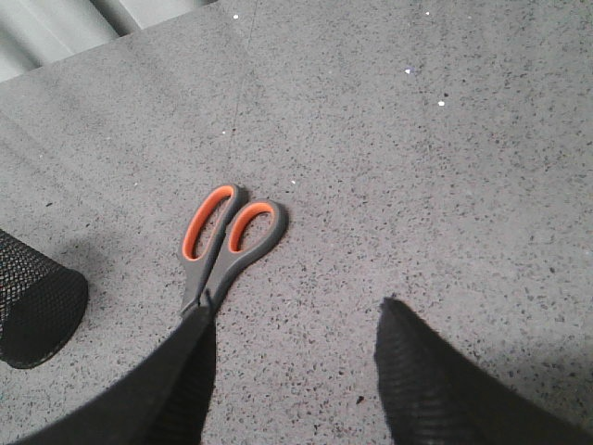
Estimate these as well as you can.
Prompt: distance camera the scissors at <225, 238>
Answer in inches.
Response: It's 12.6 in away.

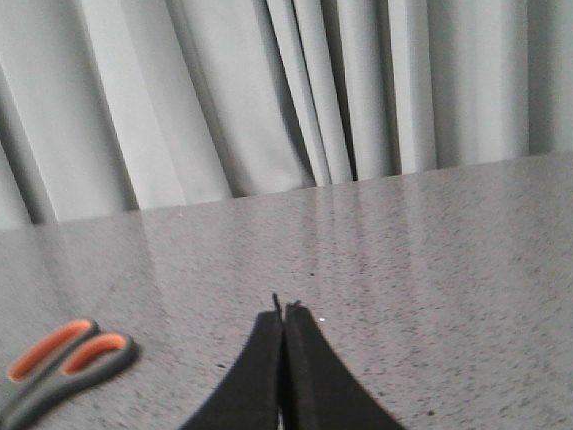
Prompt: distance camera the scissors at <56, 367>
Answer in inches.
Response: It's 12.4 in away.

